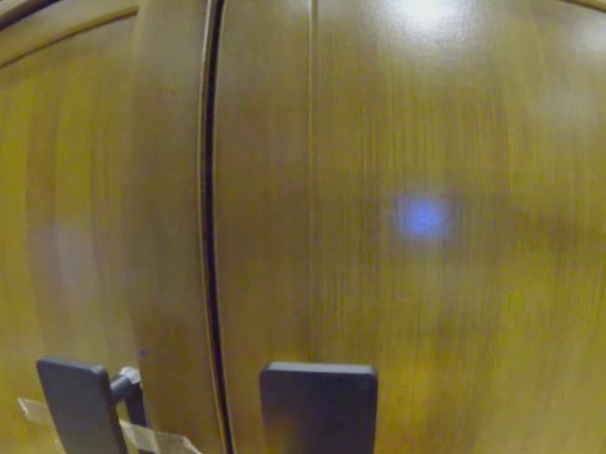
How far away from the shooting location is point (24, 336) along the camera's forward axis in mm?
150

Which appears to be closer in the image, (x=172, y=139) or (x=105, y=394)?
(x=105, y=394)

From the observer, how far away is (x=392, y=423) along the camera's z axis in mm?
123

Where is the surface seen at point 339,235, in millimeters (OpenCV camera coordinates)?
(11, 3, 121)

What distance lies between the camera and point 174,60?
0.129 metres

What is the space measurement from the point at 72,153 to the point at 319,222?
10.4 cm

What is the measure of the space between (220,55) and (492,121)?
3.62 inches

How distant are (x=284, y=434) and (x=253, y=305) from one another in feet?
0.162

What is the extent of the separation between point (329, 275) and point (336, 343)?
0.086 feet

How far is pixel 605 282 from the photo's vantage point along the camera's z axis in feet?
0.350

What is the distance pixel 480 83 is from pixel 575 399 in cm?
13.2

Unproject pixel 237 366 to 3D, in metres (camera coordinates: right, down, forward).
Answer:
(-0.024, 0.056, 0.131)

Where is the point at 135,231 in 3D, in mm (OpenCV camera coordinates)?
(-61, 0, 135)

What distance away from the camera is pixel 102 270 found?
5.46 inches

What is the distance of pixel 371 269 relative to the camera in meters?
0.121

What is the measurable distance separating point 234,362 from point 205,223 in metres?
0.057

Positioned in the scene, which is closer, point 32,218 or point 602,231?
point 602,231

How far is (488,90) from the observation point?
111mm

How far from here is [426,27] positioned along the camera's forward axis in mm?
113

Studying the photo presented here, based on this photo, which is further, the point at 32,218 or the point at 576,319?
the point at 32,218

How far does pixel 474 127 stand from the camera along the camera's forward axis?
0.113 m
